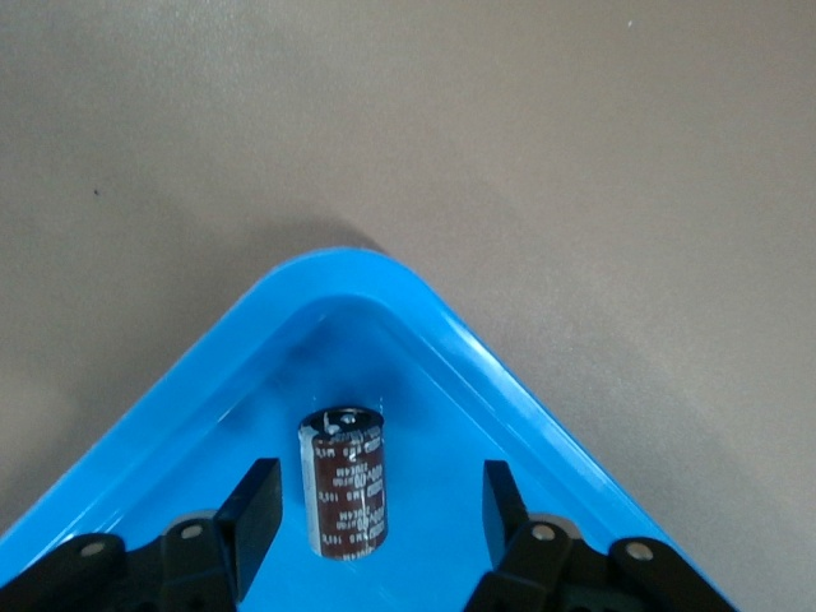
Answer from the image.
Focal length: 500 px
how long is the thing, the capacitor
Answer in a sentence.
The estimate for the length of the capacitor is 5.2 centimeters.
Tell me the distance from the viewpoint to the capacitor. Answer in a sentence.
The depth of the capacitor is 16.4 centimeters.
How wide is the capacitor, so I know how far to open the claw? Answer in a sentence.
The real width of the capacitor is roughly 2.8 centimeters.
